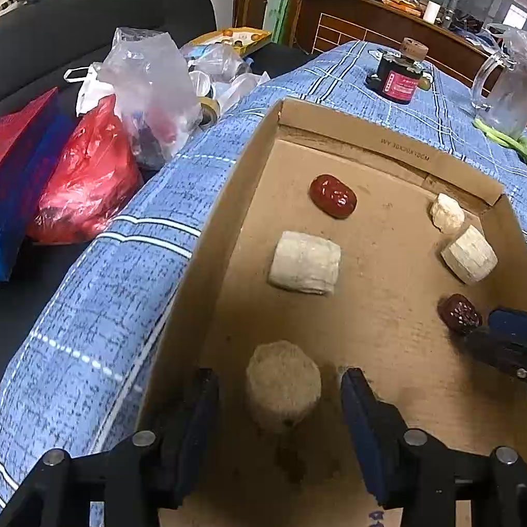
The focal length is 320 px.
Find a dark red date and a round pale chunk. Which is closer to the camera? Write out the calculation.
Dark red date: at (459, 313), depth ≈ 16.1 cm
Round pale chunk: at (282, 385), depth ≈ 11.5 cm
Compare the depths: 11.5 < 16.1
Closer: round pale chunk
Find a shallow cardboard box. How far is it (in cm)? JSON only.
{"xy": [386, 149], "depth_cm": 21.7}
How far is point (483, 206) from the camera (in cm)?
23.3
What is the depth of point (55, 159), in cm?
42.5
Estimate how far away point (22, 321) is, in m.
0.42
